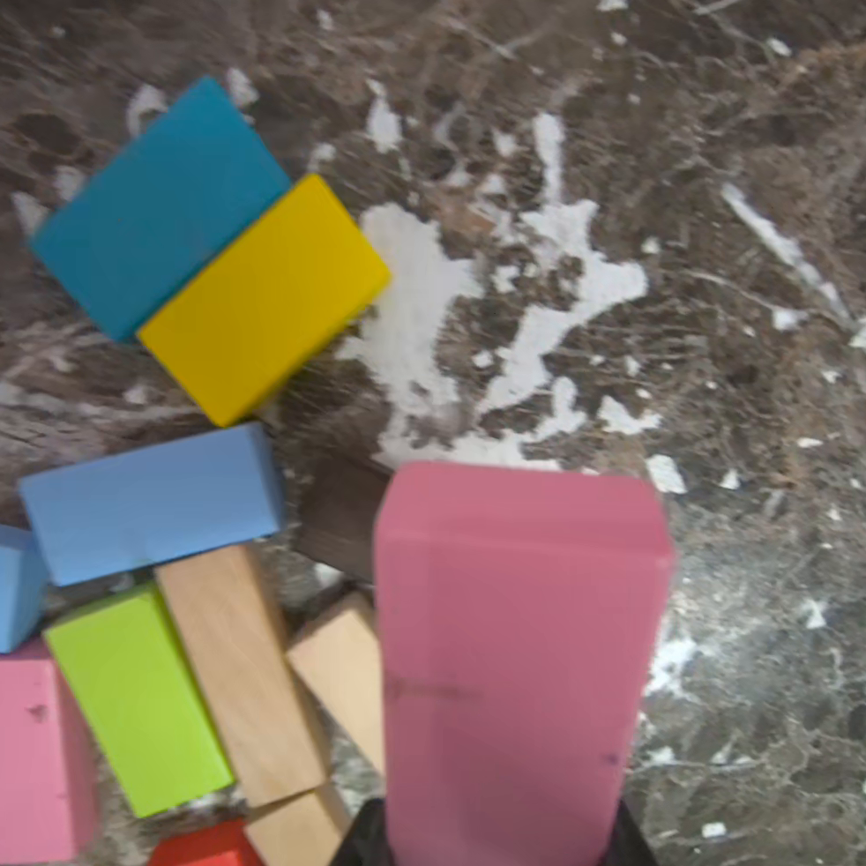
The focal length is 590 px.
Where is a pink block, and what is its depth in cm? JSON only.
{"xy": [522, 565], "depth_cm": 5.7}
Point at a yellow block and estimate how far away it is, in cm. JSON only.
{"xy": [298, 275], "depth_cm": 15.4}
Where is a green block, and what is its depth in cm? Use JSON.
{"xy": [116, 645], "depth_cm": 16.6}
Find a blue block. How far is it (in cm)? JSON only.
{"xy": [192, 179], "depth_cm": 14.7}
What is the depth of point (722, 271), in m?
0.18
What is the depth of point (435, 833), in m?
0.07
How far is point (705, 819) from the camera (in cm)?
22.0
